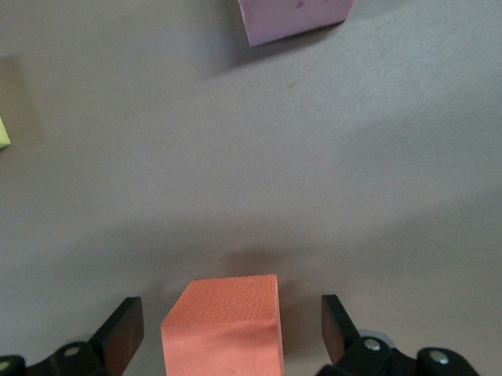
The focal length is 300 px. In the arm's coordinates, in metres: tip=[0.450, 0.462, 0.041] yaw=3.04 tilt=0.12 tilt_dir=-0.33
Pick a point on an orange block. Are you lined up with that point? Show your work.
Orange block: at (220, 329)
Where the gripper would land: (232, 299)
Error right in the picture ≈ -0.003 m
Error up in the picture ≈ -0.007 m
Picture right, in the arm's axes = (cos(yaw), sin(yaw)) = (cos(3.04), sin(3.04)) = (-0.995, 0.101)
Picture up, in the arm's axes = (-sin(yaw), cos(yaw)) = (-0.101, -0.995)
Move = error right × picture right + error up × picture up = -0.003 × (-0.995, 0.101) + (-0.007) × (-0.101, -0.995) = (0.004, 0.007) m
New position = tip + move = (0.450, 0.462) + (0.004, 0.007) = (0.454, 0.469) m
Distance to move = √(0.004² + 0.007²) = 0.008 m
Lined up (within 0.02 m)? 0.008 < 0.02, so yes
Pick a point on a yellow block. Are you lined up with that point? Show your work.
Yellow block: at (4, 137)
Where the gripper would land: (232, 299)
Error right in the picture ≈ -0.169 m
Error up in the picture ≈ 0.093 m
Picture right, in the arm's axes = (cos(yaw), sin(yaw)) = (cos(3.04), sin(3.04)) = (-0.995, 0.101)
Picture up, in the arm's axes = (-sin(yaw), cos(yaw)) = (-0.101, -0.995)
Move = error right × picture right + error up × picture up = -0.169 × (-0.995, 0.101) + 0.093 × (-0.101, -0.995) = (0.159, -0.110) m
New position = tip + move = (0.450, 0.462) + (0.159, -0.110) = (0.609, 0.352) m
Distance to move = √(0.159² + (-0.110)²) = 0.193 m
Lined up (within 0.02 m)? 0.193 ≥ 0.02, so no
